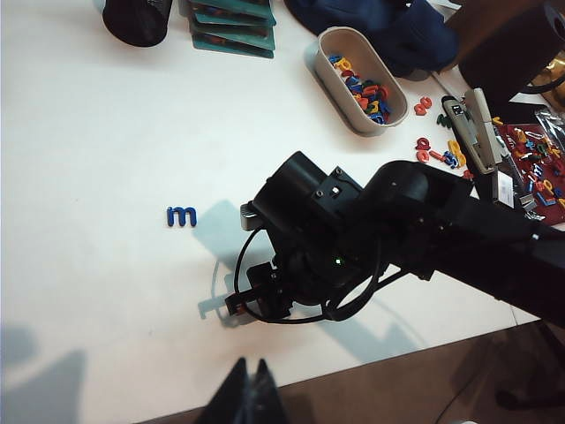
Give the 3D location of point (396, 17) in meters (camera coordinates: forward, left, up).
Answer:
(0.718, -0.190, 0.349)

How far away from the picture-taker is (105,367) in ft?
1.31

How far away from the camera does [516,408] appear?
1560 mm

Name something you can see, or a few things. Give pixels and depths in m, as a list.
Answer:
- stapler (476, 132): 0.765 m

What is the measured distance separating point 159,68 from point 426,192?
43.5 cm

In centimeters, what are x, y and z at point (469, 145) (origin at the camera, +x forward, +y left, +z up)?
(76.6, -34.1, 12.9)

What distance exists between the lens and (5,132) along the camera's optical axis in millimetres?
441

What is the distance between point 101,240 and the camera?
0.44 m

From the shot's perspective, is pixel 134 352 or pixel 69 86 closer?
pixel 134 352

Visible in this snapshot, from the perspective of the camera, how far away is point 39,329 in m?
0.39

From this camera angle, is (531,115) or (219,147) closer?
(219,147)

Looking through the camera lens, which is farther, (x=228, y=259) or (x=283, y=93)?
(x=283, y=93)

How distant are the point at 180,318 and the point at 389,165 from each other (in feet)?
0.96

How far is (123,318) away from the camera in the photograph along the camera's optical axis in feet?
1.38

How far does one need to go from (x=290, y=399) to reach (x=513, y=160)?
90.2 centimetres

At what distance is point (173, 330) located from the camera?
43.8cm

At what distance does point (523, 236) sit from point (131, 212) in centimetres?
39.4

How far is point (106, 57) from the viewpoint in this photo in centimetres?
52.5
